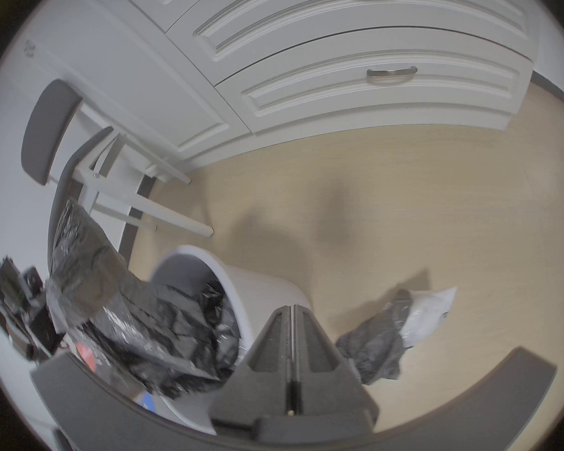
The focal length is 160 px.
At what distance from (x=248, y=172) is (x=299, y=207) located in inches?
9.74

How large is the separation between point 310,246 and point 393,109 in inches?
15.75

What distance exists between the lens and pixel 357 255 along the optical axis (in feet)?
1.01

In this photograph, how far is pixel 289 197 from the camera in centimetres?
42.8

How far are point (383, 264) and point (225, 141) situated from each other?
1.965 feet

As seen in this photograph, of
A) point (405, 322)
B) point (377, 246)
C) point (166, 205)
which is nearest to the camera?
point (405, 322)

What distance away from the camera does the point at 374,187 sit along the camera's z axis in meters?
0.33

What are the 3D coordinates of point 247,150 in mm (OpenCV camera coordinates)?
(-128, -277, 571)

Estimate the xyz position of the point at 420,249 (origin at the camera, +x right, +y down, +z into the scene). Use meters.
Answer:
(0.264, 0.047, 0.252)

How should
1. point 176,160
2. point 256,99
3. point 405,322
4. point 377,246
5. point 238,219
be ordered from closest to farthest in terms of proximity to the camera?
point 405,322 < point 377,246 < point 256,99 < point 238,219 < point 176,160

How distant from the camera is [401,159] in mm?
319

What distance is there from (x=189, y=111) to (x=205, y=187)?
0.998ft

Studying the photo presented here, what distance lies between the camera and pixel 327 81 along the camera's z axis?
0.28 meters

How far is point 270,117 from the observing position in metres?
0.41

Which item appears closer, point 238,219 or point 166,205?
point 238,219

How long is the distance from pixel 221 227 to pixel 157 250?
0.45 meters

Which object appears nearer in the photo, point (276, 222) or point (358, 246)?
point (358, 246)

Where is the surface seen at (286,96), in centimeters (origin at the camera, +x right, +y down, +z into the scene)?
(0.8, -31.4, 33.5)

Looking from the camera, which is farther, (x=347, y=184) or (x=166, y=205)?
(x=166, y=205)

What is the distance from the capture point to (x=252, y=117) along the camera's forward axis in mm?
409

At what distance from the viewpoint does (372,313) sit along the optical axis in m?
0.26

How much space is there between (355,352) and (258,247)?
1.034ft

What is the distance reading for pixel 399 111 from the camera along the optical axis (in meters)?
0.30
